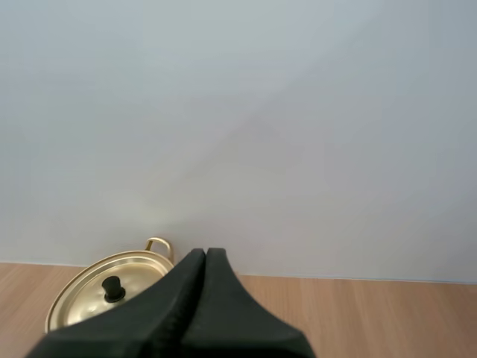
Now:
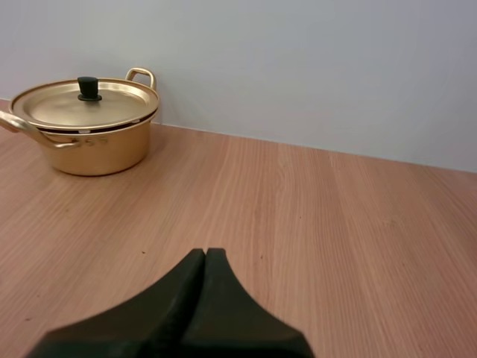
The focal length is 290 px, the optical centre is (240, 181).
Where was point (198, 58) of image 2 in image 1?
[208, 219]
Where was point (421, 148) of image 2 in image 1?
[450, 265]
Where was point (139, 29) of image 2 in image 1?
[150, 204]
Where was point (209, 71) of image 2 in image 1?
[220, 227]
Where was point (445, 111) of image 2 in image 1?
[468, 234]
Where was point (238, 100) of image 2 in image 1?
[253, 246]
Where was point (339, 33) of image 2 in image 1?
[340, 187]
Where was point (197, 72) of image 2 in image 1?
[209, 229]
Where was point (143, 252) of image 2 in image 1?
out of view
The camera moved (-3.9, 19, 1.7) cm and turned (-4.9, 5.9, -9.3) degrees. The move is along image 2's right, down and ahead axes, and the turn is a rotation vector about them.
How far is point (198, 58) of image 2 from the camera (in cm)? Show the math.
In image 1: (208, 219)
Lens distortion: small
Corrected for the turn = (208, 219) rotated by (4.9, -5.9, 9.3) degrees = (174, 186)
Shift in y = 186 − 58 = 128 px
Pixels from centre = 186 − 181 = 5 px
Depth = (focal length × move down − pixels from centre × move ahead) ÷ shift = (290 × 19 − 5 × 1.7) ÷ 128 = (5510 − 8.5) ÷ 128 = 5501.5 ÷ 128 = 43.0 cm
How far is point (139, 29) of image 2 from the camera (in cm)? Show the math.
In image 1: (150, 204)
Lens distortion: small
Corrected for the turn = (150, 204) rotated by (4.9, -5.9, 9.3) degrees = (116, 162)
Shift in y = 162 − 29 = 133 px
Pixels from centre = 162 − 181 = -19 px
Depth = (focal length × move down − pixels from centre × move ahead) ÷ shift = (290 × 19 − (-19) × 1.7) ÷ 133 = (5510 − (-32.3)) ÷ 133 = 5542.3 ÷ 133 = 41.7 cm
